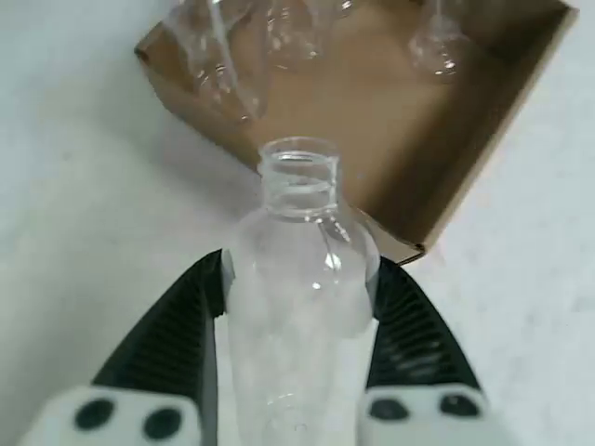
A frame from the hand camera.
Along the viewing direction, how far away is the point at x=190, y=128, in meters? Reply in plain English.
The estimated depth of the point at x=190, y=128 from the camera is 0.245 m.
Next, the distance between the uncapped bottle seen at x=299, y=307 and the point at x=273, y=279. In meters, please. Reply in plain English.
distance from the uncapped bottle seen at x=299, y=307 to the point at x=273, y=279 is roughly 0.013 m
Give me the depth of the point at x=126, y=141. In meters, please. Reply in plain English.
The distance from the camera to the point at x=126, y=141 is 0.239 m.
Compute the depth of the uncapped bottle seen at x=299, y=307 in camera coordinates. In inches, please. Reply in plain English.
Relative to the camera, the uncapped bottle seen at x=299, y=307 sits at a depth of 5.4 in.
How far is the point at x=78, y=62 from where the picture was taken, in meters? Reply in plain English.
The estimated depth of the point at x=78, y=62 from the camera is 0.252 m.
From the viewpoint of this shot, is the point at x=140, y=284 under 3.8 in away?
no
